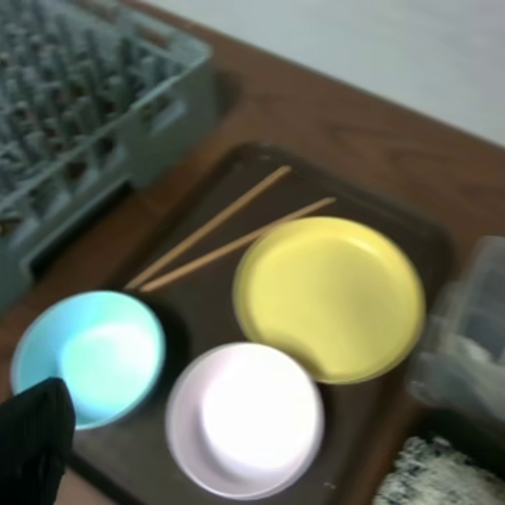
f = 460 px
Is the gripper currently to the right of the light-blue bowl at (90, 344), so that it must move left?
yes

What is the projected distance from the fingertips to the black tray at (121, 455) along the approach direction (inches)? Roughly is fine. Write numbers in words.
eight inches

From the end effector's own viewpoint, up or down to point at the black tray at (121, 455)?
down

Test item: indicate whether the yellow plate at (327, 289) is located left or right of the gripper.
right

